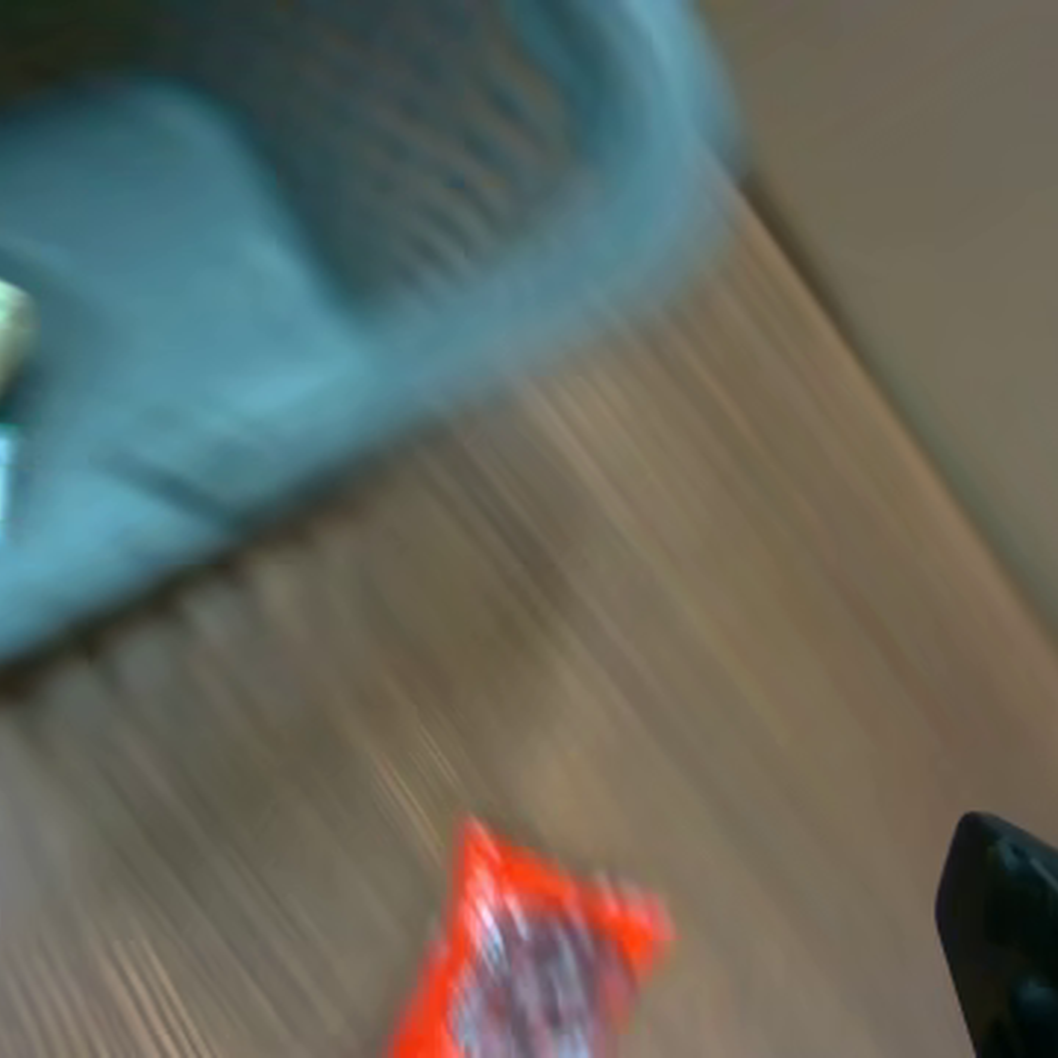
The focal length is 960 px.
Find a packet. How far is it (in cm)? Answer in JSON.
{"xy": [527, 947], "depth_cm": 46.0}
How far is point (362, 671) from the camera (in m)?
0.47
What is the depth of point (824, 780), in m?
0.52
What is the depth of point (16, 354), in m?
0.44
